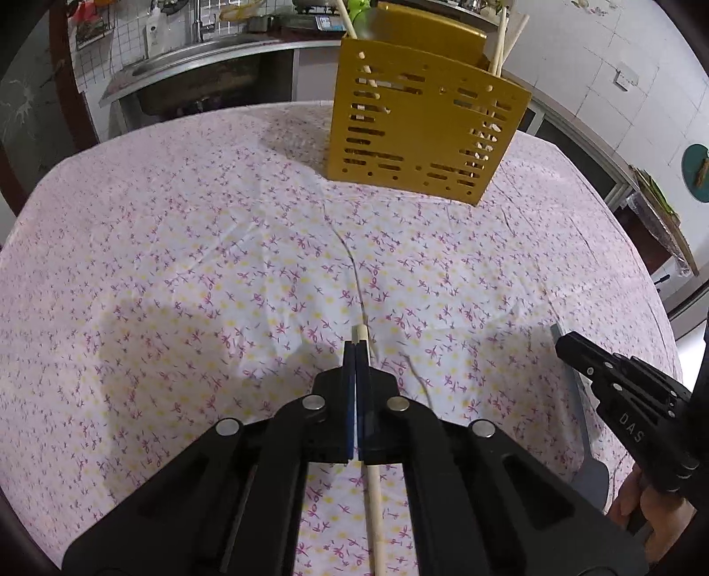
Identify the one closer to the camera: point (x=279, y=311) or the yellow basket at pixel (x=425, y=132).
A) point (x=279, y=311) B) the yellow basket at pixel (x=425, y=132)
A) point (x=279, y=311)
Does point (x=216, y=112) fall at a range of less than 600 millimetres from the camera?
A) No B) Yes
B) Yes
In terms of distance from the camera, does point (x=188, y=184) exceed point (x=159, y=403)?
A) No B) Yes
B) Yes
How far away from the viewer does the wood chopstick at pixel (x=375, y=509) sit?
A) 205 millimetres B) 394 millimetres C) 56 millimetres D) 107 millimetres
D) 107 millimetres
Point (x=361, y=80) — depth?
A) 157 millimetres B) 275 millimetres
A) 157 millimetres
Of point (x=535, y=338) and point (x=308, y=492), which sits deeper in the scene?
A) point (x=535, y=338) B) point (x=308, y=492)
A) point (x=535, y=338)
